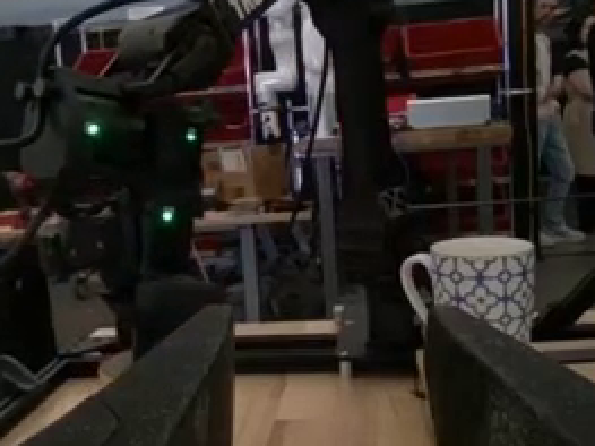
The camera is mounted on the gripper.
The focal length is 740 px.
viewer distance to the spot at pixel (35, 338) - 2.891 metres.
deeper object, the spot at pixel (57, 3) vs the spot at pixel (231, 3) - The spot at pixel (57, 3).
depth to the spot at pixel (324, 386) - 0.738 metres.
